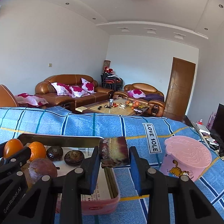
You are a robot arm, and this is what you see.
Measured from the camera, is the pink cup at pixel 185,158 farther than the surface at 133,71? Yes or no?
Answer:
no
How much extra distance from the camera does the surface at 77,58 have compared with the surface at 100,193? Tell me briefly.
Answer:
Roughly 9 ft farther from the camera.
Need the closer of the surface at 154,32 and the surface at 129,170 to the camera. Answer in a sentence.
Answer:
The nearer one is the surface at 129,170.
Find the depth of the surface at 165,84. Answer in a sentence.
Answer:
The depth is 12 ft.
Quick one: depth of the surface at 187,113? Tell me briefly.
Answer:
11 ft, roughly.
